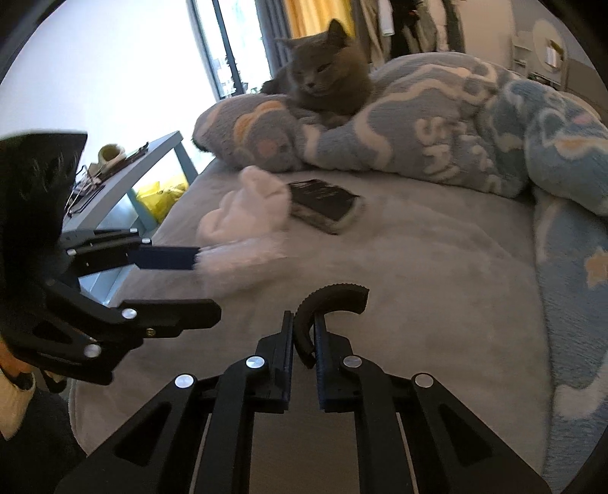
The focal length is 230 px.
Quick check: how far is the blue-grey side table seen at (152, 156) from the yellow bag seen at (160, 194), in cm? 52.3
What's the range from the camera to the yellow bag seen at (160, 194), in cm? 104.7
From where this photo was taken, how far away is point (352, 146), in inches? 9.2
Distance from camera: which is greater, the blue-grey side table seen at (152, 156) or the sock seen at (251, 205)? blue-grey side table
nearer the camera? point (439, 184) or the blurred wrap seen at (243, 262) blurred wrap seen at (243, 262)
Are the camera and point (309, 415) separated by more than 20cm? No.
